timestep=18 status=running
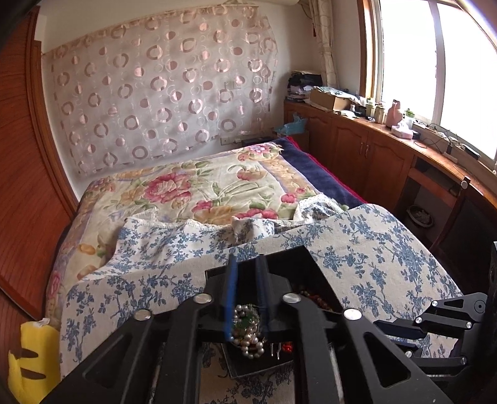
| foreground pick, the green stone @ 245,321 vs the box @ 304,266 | The green stone. |
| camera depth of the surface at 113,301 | 223 millimeters. |
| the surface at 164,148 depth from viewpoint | 1797 millimeters. |
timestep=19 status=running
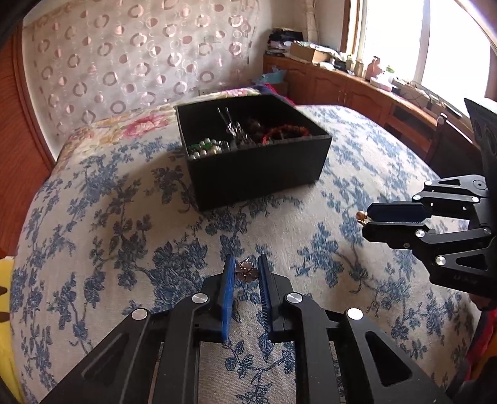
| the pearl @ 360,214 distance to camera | 146 millimeters. |
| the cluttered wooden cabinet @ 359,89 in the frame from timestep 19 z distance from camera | 1056 millimeters. |
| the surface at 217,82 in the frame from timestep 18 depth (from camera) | 1633 millimeters. |
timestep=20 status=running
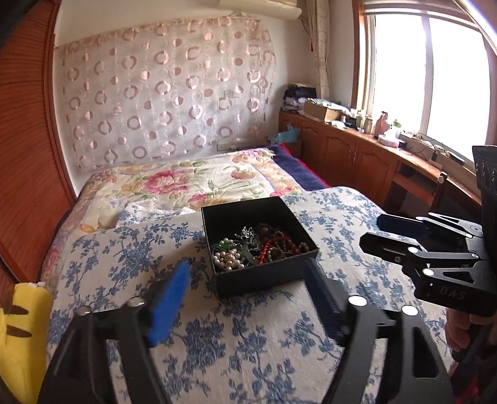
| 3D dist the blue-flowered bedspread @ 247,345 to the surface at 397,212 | 1714 millimeters. |
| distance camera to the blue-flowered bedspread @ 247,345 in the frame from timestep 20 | 173 millimeters. |
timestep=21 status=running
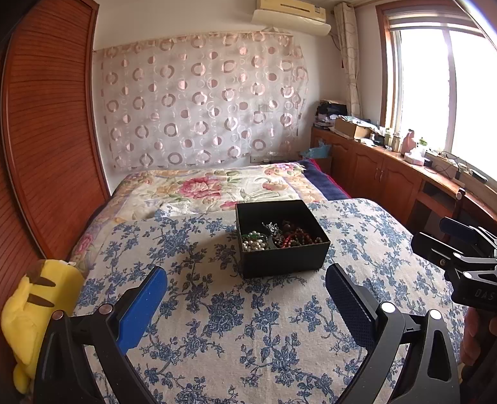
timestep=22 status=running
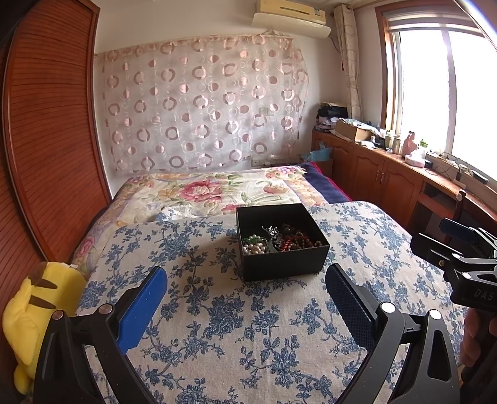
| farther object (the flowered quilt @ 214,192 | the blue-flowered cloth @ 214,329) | The flowered quilt. |
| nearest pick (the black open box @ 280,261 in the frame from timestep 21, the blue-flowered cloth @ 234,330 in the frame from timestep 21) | The blue-flowered cloth. |
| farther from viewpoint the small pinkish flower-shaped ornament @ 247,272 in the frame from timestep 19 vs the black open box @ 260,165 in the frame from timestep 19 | The black open box. |
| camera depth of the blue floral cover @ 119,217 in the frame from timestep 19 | 162 millimeters. |
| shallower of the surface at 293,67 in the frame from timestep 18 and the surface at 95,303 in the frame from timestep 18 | The surface at 95,303 in the frame from timestep 18. |
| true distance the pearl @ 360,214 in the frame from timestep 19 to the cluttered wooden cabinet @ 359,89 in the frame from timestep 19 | 1393 millimeters. |
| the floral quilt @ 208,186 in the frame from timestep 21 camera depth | 1228 millimeters. |
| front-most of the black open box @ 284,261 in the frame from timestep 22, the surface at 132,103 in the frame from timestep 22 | The black open box @ 284,261 in the frame from timestep 22. |
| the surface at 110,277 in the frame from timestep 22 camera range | 264 millimeters. |
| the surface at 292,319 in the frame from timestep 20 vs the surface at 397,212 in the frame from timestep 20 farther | The surface at 397,212 in the frame from timestep 20. |
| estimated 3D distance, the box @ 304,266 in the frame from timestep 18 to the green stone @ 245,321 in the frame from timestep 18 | 102 millimeters. |
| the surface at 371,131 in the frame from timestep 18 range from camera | 1149 millimeters. |
